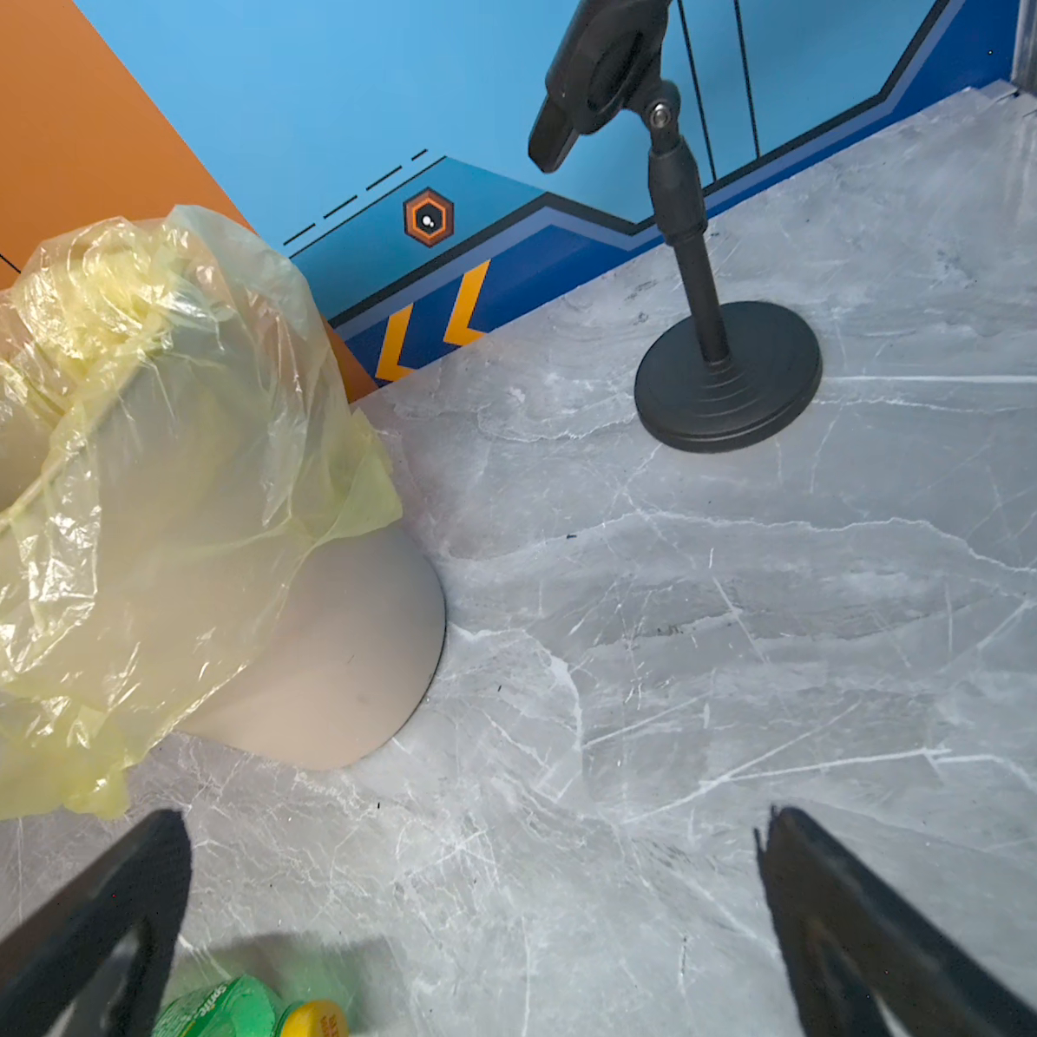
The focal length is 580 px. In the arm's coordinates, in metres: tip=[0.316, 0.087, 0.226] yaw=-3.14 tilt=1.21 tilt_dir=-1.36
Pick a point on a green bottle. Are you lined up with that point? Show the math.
Green bottle: at (235, 1010)
Going straight down, the gripper lands at: (721, 947)
Gap right in the picture ≈ -0.224 m
Gap up in the picture ≈ -0.016 m
Picture right, in the arm's axes = (cos(yaw), sin(yaw)) = (cos(-3.14), sin(-3.14)) = (-1.000, -0.002)
Picture up, in the arm's axes = (-sin(yaw), cos(yaw)) = (0.002, -1.000)
Move = gap right × picture right + gap up × picture up = -0.224 × (-1.000, -0.002) + (-0.016) × (0.002, -1.000) = (0.224, 0.016) m
New position = tip + move = (0.316, 0.087) + (0.224, 0.016) = (0.540, 0.103) m
Length of the move = √(0.224² + 0.016²) = 0.225 m
Lined up (within 0.02 m)? 0.225 ≥ 0.02, so no
